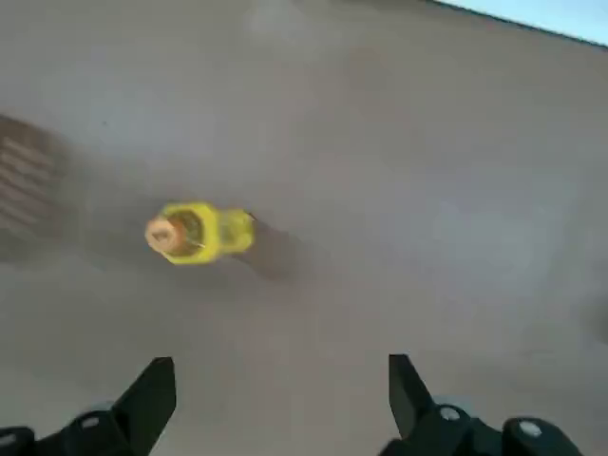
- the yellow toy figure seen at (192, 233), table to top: 0.207 metres
